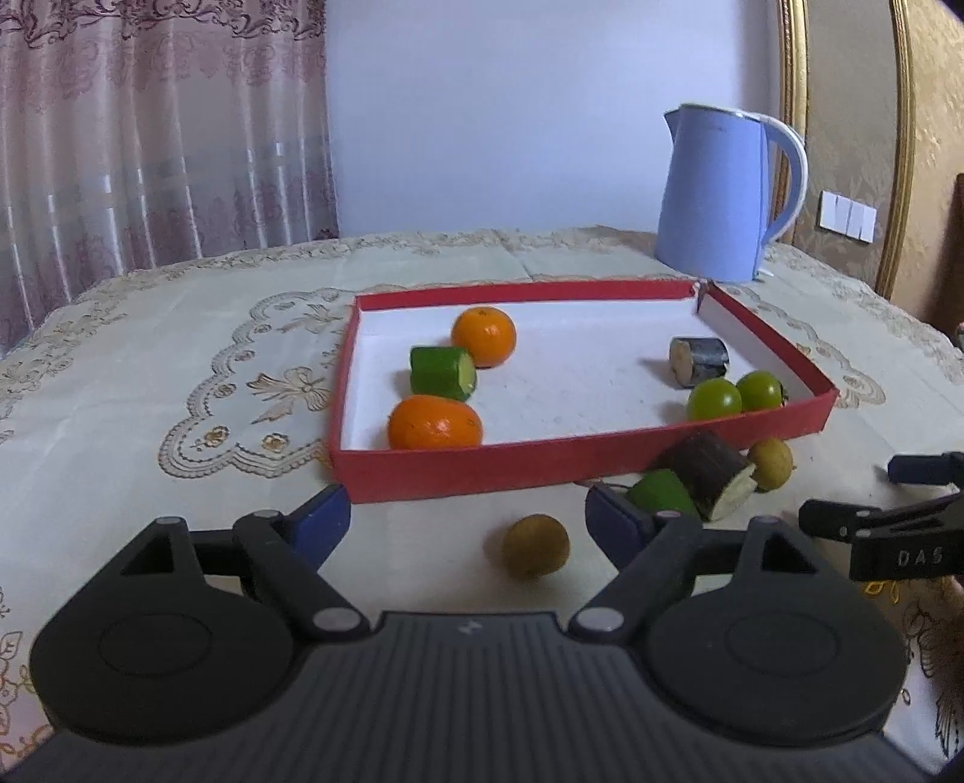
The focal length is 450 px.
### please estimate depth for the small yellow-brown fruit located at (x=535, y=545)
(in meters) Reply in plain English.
Relative to the camera, the small yellow-brown fruit located at (x=535, y=545) sits at a depth of 0.163 m.

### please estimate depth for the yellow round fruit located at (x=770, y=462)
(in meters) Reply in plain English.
Relative to the camera, the yellow round fruit located at (x=770, y=462) sits at a depth of 0.194 m.

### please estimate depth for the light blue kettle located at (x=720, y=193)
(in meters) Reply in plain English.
Relative to the camera, the light blue kettle located at (x=720, y=193) sits at a depth of 0.461 m.

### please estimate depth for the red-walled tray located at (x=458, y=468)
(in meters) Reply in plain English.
Relative to the camera, the red-walled tray located at (x=458, y=468) sits at a depth of 0.197 m.

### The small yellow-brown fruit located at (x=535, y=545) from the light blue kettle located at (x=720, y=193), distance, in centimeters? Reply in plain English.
From the small yellow-brown fruit located at (x=535, y=545) to the light blue kettle located at (x=720, y=193) it is 51.0 cm.

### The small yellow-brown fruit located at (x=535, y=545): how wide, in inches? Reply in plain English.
The small yellow-brown fruit located at (x=535, y=545) measures 1.1 in across.

